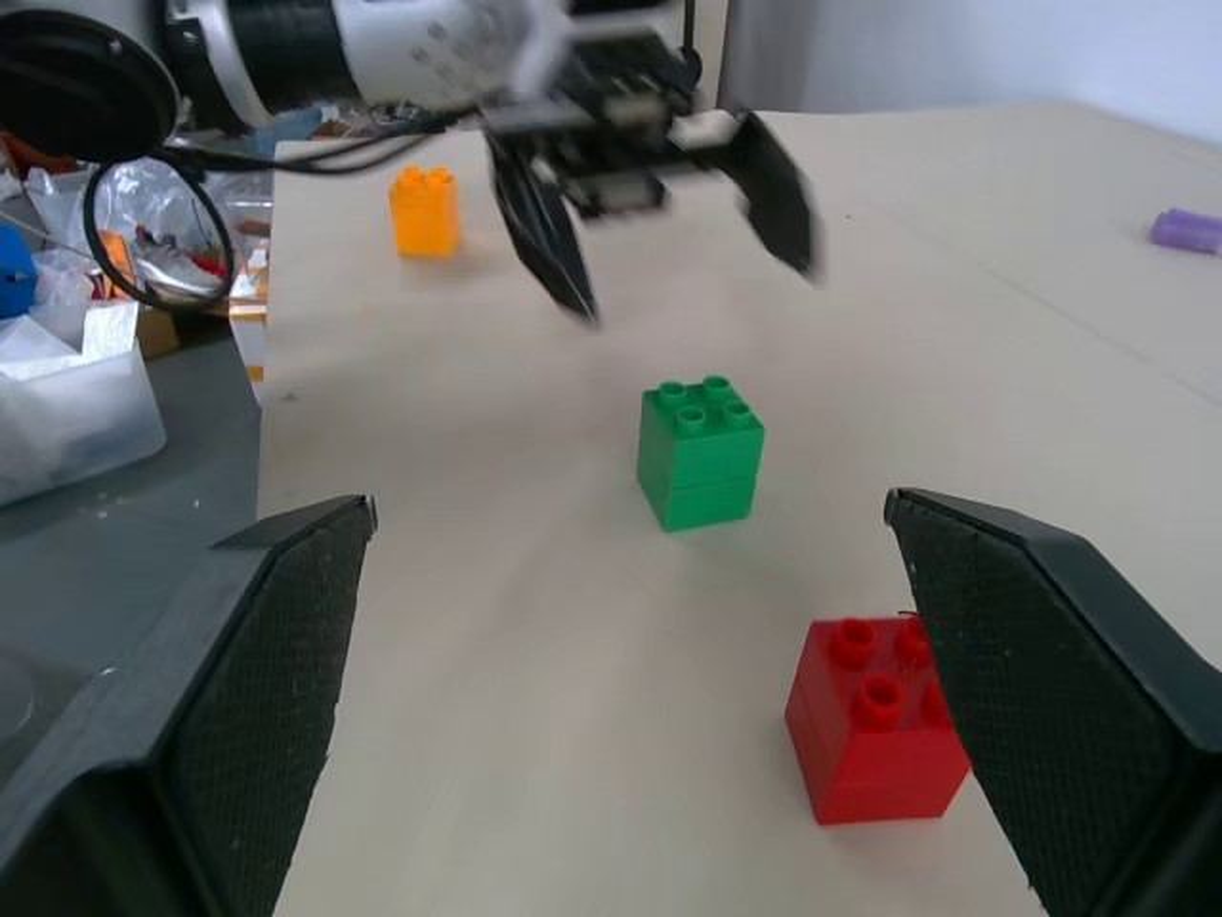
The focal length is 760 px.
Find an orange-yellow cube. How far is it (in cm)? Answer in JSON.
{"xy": [422, 211], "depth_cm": 40.6}
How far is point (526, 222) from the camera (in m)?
0.261
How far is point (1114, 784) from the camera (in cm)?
6.2
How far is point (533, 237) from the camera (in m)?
0.258
